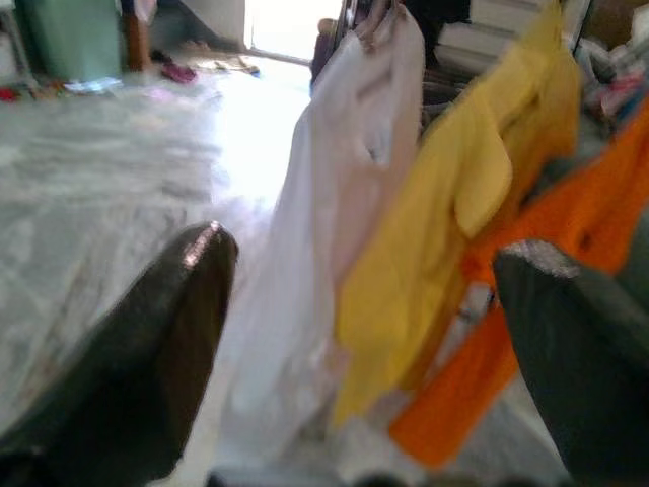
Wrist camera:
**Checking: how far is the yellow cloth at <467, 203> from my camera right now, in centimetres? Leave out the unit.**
41.0

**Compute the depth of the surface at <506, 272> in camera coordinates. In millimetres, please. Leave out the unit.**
92

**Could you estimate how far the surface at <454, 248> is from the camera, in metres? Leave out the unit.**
0.446

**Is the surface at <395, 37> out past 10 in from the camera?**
Yep.

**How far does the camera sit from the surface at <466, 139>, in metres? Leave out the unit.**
0.396

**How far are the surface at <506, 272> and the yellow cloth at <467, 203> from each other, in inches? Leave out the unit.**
13.3

